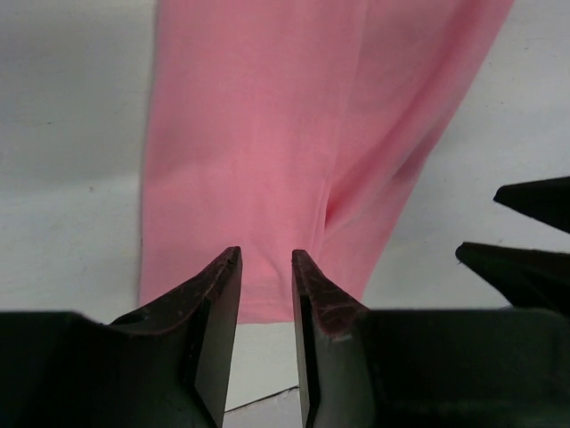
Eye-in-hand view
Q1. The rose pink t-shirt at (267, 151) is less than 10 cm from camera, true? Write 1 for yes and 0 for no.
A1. 0

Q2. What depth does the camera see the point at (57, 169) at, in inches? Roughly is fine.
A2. 7

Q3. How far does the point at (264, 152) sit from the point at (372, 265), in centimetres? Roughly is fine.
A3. 15

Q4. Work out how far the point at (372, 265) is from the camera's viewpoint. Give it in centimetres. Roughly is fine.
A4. 30

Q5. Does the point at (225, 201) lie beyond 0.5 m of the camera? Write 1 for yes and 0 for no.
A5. 0

